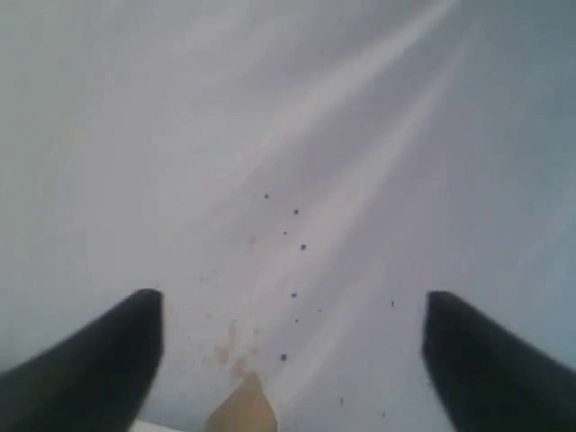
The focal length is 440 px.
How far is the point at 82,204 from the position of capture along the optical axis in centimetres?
76.3

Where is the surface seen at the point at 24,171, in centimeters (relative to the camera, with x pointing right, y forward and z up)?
(-44.5, 76.1, 4.2)

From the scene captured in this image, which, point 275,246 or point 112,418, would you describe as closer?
point 112,418

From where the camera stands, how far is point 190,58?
2.522 feet

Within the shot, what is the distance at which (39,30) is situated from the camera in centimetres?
76.4

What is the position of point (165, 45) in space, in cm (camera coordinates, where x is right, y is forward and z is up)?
(-20.9, 76.8, 26.0)

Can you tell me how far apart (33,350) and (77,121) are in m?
0.765

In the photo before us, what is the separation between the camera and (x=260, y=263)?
76.9 centimetres

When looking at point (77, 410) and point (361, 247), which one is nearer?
point (77, 410)

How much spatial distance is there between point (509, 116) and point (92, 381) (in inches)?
32.25

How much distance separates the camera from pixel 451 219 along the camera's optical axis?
774 mm

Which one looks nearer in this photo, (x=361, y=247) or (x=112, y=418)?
(x=112, y=418)

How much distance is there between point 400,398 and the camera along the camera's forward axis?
2.511ft

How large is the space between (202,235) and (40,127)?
331mm

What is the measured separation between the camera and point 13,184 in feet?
2.495

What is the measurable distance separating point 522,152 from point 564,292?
0.249 m

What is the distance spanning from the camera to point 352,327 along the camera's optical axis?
76.9cm

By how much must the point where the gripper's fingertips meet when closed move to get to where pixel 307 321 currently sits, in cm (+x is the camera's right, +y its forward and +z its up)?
(3.4, 64.9, -18.6)

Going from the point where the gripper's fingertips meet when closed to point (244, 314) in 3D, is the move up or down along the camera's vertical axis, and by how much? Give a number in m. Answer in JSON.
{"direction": "down", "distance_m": 0.173}

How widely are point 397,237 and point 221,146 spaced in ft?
1.129

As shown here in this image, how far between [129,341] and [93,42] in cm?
77.5

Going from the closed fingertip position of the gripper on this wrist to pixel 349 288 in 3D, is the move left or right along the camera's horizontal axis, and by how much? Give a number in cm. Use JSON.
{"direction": "right", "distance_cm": 10.8}

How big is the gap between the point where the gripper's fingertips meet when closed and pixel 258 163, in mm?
659

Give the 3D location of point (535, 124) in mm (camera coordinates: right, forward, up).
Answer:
(430, 773, 123)

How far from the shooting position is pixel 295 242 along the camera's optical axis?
0.771 meters
